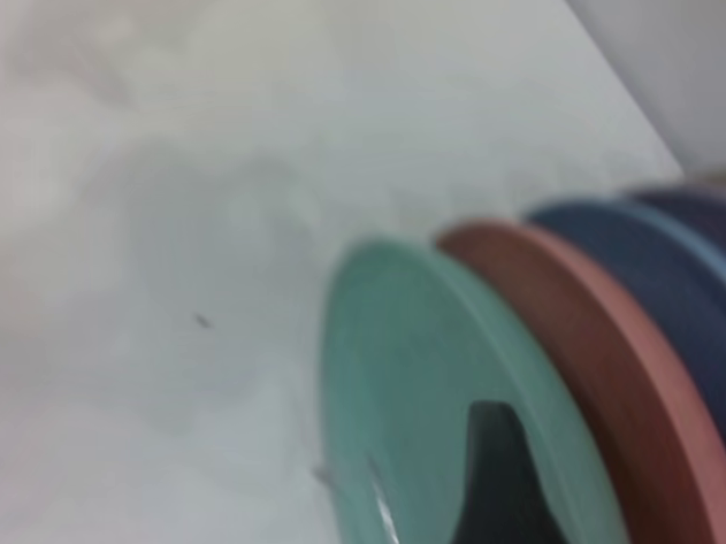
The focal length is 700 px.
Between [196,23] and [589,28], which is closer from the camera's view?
[196,23]

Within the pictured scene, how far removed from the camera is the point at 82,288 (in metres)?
0.36

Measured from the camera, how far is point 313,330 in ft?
1.23

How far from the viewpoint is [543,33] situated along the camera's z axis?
499mm

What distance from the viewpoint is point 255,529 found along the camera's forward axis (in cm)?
32.8

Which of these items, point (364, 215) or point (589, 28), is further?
point (589, 28)

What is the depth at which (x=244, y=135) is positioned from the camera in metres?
0.42

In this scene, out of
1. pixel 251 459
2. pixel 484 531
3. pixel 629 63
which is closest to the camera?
pixel 484 531

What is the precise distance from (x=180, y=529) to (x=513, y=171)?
0.28 m

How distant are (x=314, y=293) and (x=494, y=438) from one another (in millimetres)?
280

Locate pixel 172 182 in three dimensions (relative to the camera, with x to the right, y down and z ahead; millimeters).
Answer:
(-107, -51, 395)

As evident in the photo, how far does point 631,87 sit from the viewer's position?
497 mm

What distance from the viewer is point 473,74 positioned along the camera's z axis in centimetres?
47.1

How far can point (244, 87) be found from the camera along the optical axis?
42.9 cm

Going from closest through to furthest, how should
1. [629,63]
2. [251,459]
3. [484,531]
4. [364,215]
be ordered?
[484,531] < [251,459] < [364,215] < [629,63]

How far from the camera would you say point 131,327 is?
0.36m

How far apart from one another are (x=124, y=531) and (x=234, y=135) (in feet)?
0.73

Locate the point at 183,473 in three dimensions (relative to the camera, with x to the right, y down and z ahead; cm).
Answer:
(-8.5, 9.6, 33.3)

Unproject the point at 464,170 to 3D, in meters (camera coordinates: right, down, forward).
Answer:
(0.063, -0.063, 0.436)

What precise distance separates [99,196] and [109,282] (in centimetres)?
5.2

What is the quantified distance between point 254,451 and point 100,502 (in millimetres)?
73

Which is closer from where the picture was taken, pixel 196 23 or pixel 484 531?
pixel 484 531

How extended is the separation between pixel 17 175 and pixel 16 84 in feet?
0.20
